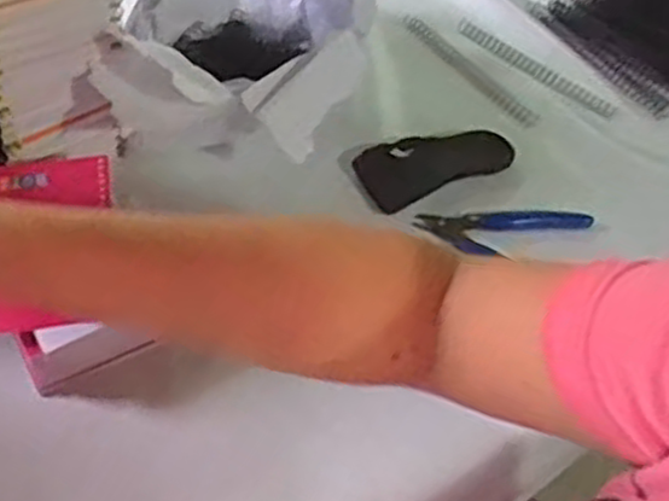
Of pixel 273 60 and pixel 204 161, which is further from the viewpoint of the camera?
pixel 273 60

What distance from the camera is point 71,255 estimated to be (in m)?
0.308

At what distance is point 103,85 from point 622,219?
1.228 ft

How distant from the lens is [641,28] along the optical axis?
2.531ft

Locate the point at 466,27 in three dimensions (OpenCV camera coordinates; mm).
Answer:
(116, -196, 773)

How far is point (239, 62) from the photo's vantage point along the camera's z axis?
0.716m

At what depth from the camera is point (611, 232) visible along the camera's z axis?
64.2 cm

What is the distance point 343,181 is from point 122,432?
0.243 metres

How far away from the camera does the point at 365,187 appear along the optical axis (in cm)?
64.2

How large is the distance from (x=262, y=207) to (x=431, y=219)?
0.122 metres

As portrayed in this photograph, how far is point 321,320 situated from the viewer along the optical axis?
359mm

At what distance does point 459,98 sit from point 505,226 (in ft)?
0.433

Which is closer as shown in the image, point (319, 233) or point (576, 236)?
point (319, 233)

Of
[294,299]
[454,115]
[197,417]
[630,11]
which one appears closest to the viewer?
[294,299]

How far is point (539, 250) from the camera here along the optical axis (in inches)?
25.20

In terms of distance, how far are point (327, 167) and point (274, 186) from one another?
0.046 meters

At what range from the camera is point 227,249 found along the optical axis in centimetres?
34.7

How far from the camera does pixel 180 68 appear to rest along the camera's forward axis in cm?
56.5

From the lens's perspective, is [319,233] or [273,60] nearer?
[319,233]

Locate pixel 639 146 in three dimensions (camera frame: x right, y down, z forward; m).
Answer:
(0.241, -0.082, 0.706)

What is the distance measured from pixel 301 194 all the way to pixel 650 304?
36.6 centimetres

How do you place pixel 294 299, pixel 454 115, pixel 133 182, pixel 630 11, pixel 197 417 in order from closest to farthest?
pixel 294 299
pixel 197 417
pixel 133 182
pixel 454 115
pixel 630 11

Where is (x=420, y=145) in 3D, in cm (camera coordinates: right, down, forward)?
(6.5, -7.9, 66.4)
